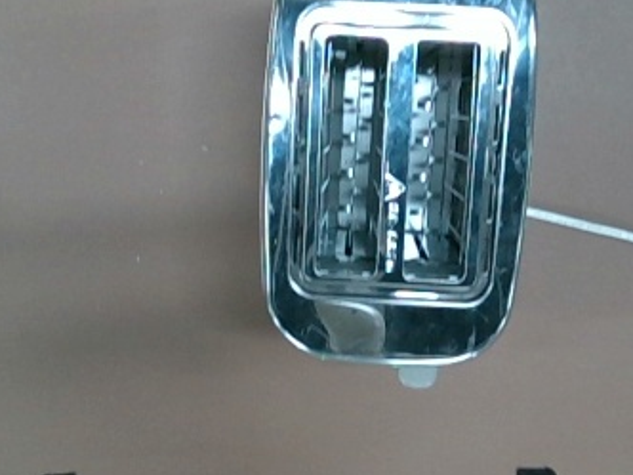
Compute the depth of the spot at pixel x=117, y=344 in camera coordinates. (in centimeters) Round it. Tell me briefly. I'd say 64 centimeters.
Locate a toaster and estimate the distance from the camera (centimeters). x=401, y=193, 42 centimeters
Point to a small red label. This image doesn't seem to have a small red label in it.
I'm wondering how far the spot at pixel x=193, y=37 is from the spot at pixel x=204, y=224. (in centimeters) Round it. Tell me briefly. Roughly 15 centimeters in a straight line.
